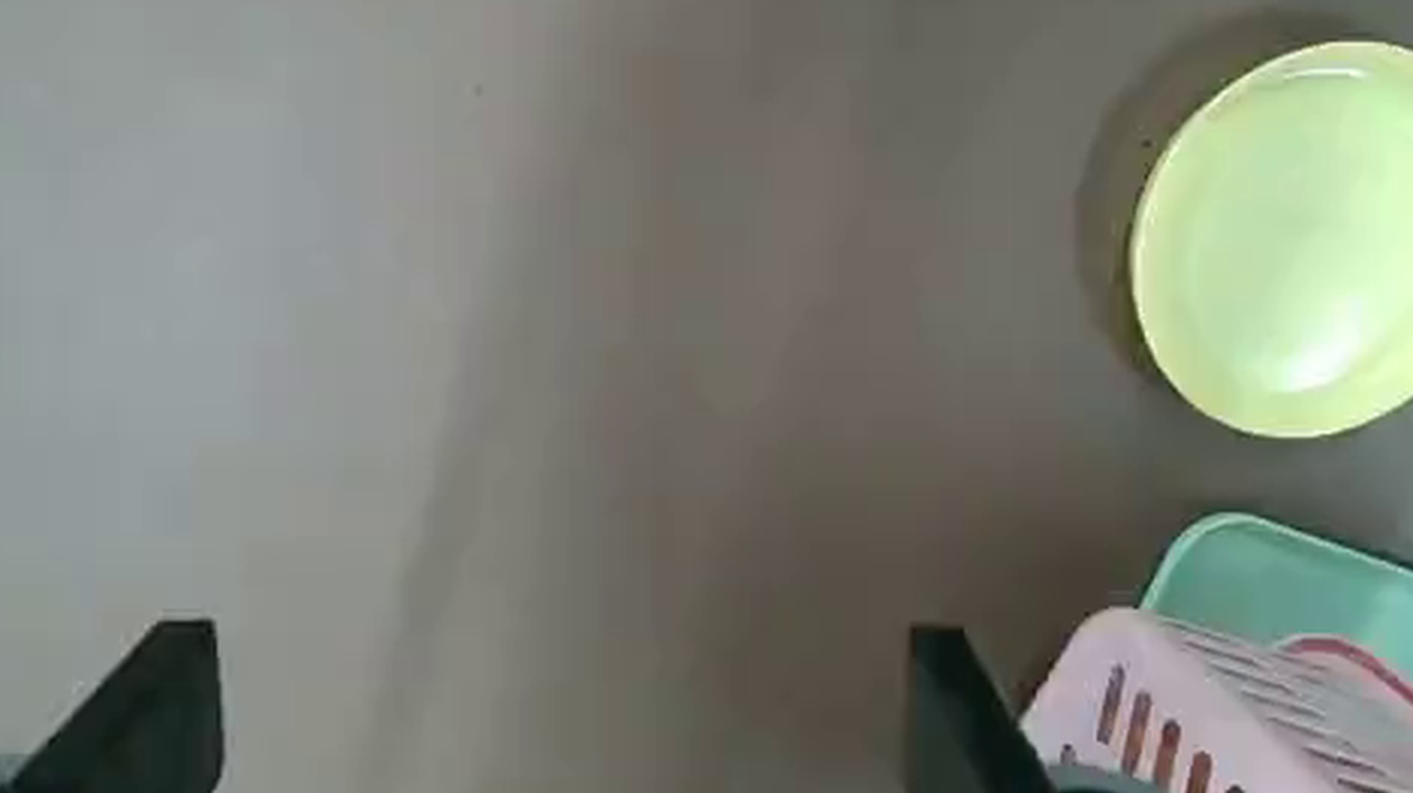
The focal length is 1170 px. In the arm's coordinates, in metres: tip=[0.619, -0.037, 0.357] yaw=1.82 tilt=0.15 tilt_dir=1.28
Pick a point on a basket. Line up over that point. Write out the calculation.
Basket: at (1284, 743)
Where the gripper would land: (518, 212)
Gap right in the image ≈ 0.141 m
Gap up in the image ≈ -0.057 m
Image right, in the arm's axes = (cos(yaw), sin(yaw)) = (cos(1.82), sin(1.82)) = (-0.247, 0.969)
Image up, in the arm's axes = (-sin(yaw), cos(yaw)) = (-0.969, -0.247)
Move = gap right × image right + gap up × image up = 0.141 × (-0.247, 0.969) + (-0.057) × (-0.969, -0.247) = (0.020, 0.151) m
Goal = tip + move = (0.619, -0.037) + (0.020, 0.151) = (0.639, 0.114) m
Length of the move = √(0.020² + 0.151²) = 0.152 m
Lined up before the move (within 0.02 m)? 0.152 ≥ 0.02, so no
